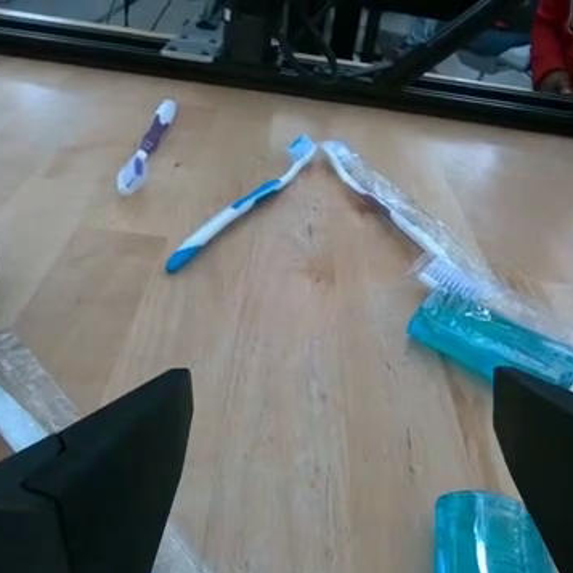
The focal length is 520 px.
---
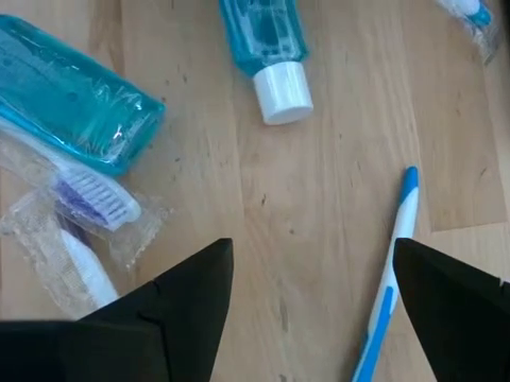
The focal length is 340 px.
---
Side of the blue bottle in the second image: left.
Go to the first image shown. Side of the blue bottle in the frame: right.
